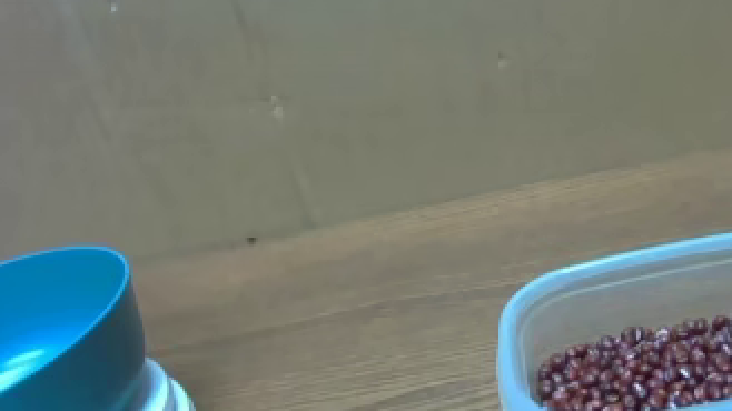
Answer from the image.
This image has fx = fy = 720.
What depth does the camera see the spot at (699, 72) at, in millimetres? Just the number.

555

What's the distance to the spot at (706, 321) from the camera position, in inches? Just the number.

13

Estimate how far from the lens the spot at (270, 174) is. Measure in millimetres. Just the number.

651

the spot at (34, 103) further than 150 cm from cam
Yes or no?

No

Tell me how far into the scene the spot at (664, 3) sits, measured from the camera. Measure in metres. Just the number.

0.54

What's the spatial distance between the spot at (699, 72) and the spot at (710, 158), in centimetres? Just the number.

7

